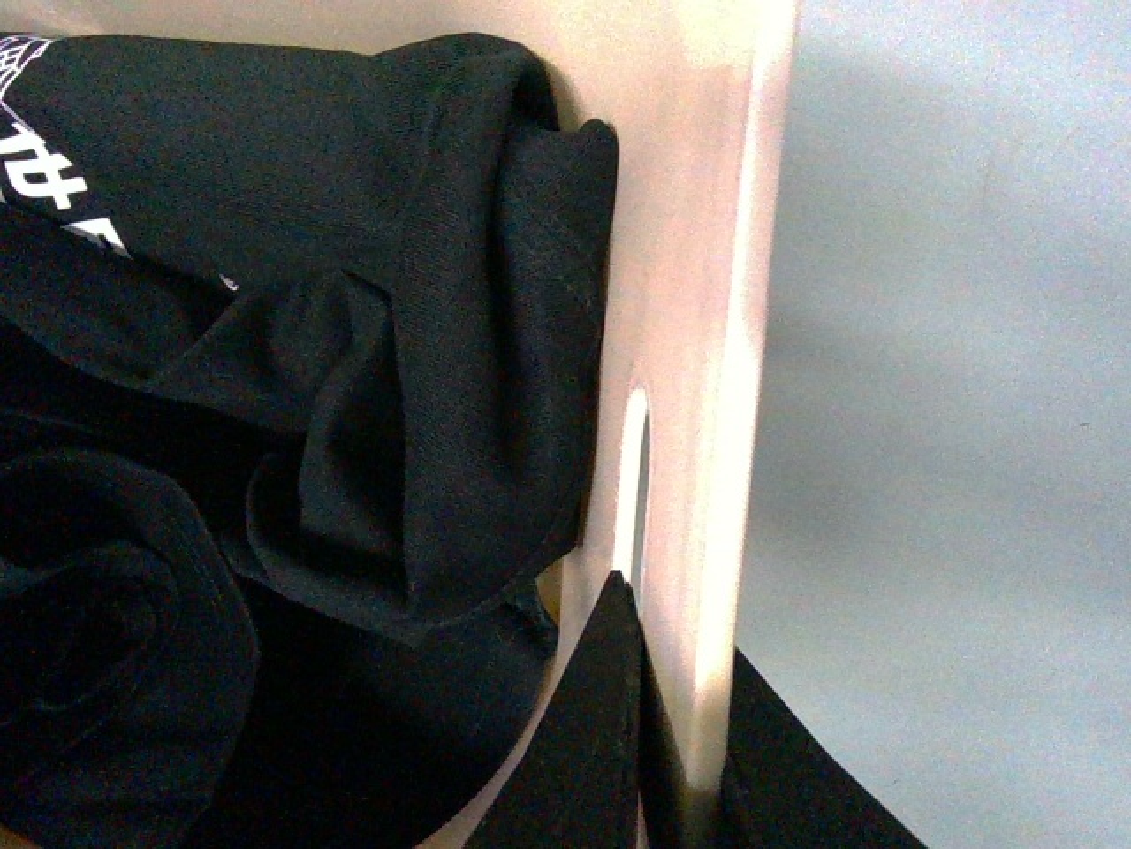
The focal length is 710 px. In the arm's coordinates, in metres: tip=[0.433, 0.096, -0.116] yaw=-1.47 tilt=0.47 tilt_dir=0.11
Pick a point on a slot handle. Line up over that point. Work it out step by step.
Slot handle: at (633, 460)
Spot straight below the gripper: (604, 532)
Offset right in the image ≈ 0.003 m
Offset up in the image ≈ 0.017 m
Image right, in the arm's axes = (cos(yaw), sin(yaw)) = (cos(-1.47), sin(-1.47)) = (0.101, -0.995)
Image up, in the arm's axes = (-sin(yaw), cos(yaw)) = (0.995, 0.101)
Move = offset right × image right + offset up × image up = 0.003 × (0.101, -0.995) + 0.017 × (0.995, 0.101) = (0.017, -0.001) m
Target = tip + move = (0.433, 0.096) + (0.017, -0.001) = (0.450, 0.095) m
Distance to move = √(0.017² + (-0.001)²) = 0.017 m
Lined up before moving (within 0.02 m)? 0.017 < 0.02, so yes
